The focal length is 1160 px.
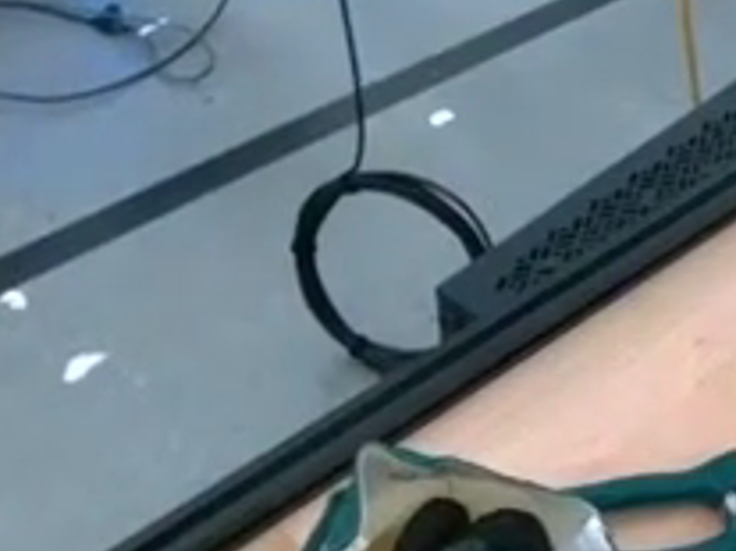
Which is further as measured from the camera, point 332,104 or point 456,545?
point 332,104

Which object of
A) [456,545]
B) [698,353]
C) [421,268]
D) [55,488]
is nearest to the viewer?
[456,545]

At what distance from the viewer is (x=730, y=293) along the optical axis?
550 mm

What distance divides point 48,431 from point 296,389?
320 millimetres

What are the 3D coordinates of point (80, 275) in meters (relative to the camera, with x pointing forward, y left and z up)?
(1.871, 0.406, -0.006)

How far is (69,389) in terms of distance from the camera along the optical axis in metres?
1.711

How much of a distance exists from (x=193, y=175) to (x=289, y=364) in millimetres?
451

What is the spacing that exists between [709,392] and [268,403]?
1.190m

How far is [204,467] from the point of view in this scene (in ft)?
5.208

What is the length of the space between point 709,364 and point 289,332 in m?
1.257

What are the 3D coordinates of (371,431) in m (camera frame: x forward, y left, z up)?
(0.498, -0.003, -0.066)

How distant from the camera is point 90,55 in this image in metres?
2.275

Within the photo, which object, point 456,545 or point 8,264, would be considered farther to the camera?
point 8,264

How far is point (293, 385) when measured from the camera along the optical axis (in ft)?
5.494

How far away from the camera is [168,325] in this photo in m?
1.782

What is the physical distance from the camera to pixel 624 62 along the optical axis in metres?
2.177

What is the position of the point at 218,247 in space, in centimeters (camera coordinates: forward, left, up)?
(189.1, 21.4, 3.9)

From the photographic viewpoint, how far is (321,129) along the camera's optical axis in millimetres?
2080

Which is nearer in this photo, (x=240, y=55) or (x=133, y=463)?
(x=133, y=463)

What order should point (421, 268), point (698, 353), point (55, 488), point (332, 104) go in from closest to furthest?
point (698, 353)
point (55, 488)
point (421, 268)
point (332, 104)

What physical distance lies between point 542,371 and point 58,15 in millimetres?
2001

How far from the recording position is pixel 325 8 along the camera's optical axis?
2348mm

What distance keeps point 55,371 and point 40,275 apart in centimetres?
19.5
